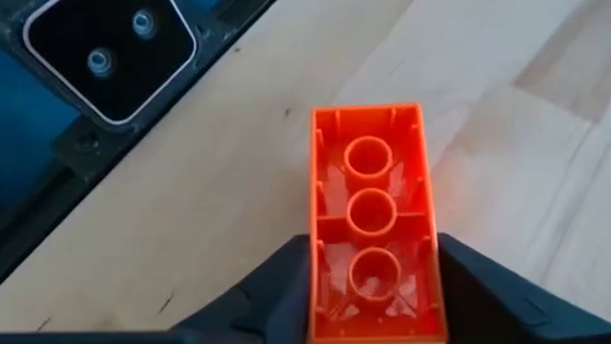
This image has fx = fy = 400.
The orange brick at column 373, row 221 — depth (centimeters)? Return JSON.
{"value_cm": 10.7}

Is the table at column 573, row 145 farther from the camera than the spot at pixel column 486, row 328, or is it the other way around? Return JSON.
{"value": "table at column 573, row 145"}

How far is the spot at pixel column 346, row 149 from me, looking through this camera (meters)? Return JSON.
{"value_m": 0.109}

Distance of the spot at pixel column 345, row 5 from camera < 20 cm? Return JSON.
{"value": true}

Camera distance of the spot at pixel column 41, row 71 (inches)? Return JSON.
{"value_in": 4.4}

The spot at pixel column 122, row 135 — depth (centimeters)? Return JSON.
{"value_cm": 14.7}

